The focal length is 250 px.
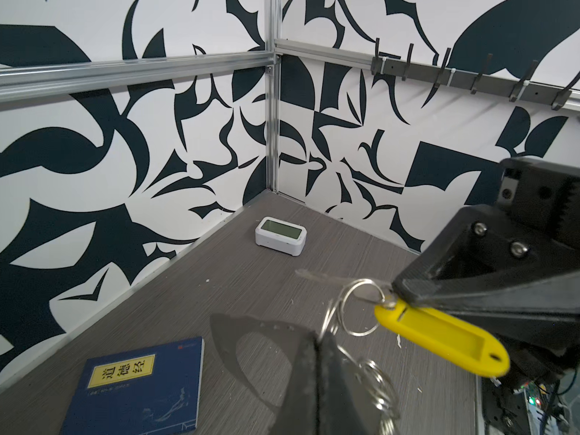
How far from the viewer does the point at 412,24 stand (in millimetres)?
519

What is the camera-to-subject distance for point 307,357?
0.257 feet

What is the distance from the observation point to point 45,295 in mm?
490

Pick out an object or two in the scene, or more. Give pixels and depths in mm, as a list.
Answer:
- blue book (137, 386): 444 mm
- white clock (279, 237): 678 mm

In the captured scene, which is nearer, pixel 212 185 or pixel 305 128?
pixel 212 185

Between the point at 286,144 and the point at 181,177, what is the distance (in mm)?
378

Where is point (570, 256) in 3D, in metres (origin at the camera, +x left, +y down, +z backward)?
(-0.128, 0.017, -0.099)

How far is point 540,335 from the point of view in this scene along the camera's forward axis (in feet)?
0.350

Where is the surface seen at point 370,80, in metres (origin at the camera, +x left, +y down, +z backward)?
(-0.218, -0.342, -0.624)

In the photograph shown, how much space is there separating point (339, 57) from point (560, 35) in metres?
0.449

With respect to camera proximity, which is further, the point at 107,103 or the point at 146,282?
the point at 146,282

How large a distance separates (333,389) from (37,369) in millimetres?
635

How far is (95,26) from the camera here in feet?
1.324

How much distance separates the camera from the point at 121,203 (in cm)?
54.3

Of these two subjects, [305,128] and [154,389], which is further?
[305,128]

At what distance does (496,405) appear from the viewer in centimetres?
41.9

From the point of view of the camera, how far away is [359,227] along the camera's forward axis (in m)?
0.870

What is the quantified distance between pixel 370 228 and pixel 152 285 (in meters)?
0.655
